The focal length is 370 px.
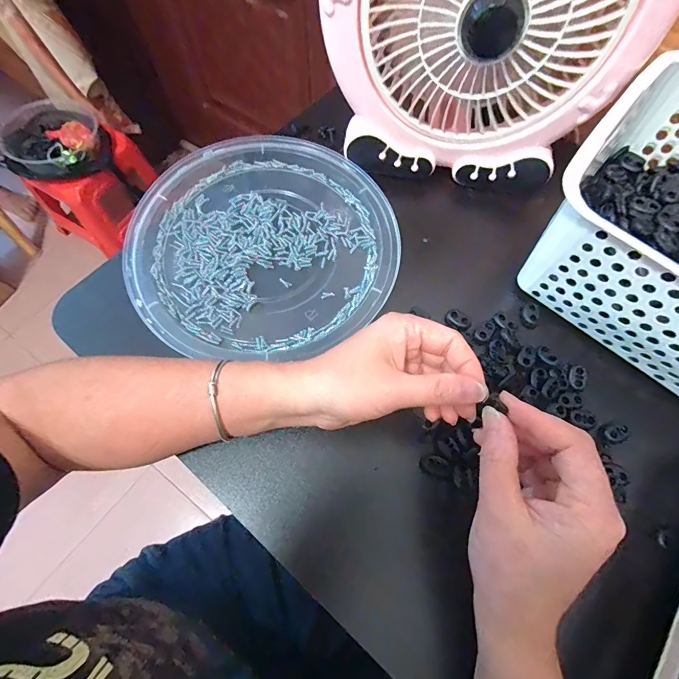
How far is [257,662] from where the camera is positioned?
1.169 ft

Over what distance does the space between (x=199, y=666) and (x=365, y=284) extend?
284mm

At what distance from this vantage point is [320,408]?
9.03 inches

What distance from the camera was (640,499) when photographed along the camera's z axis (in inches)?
11.57

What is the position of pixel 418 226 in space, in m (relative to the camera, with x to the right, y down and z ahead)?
(0.088, -0.125, 0.413)

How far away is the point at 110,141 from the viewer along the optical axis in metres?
1.058

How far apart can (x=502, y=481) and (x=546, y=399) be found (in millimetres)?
127

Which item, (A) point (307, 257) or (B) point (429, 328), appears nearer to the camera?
(B) point (429, 328)

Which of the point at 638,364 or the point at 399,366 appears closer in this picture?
the point at 399,366

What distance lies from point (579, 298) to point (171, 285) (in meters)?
0.340

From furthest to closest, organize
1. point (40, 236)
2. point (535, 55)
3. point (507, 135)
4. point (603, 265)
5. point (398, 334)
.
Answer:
point (40, 236) > point (507, 135) > point (535, 55) > point (603, 265) > point (398, 334)

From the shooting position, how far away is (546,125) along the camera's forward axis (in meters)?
0.333

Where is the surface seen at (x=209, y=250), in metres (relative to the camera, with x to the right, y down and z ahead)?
(-0.119, -0.081, 0.341)

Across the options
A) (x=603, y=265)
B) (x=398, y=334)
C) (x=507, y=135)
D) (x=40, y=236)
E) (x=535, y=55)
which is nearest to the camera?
(x=398, y=334)

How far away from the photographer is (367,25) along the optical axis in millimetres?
293

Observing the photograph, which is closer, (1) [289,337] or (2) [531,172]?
(1) [289,337]

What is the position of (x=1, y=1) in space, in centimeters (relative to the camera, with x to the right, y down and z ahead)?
(-90.0, -90.0, 99.2)

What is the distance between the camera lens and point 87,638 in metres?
0.186

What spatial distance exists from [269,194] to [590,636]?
44.4 centimetres

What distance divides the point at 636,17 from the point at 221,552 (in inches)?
23.22

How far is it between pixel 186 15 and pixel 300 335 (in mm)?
1276

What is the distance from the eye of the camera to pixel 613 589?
0.268 meters

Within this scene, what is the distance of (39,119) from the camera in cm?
113.7
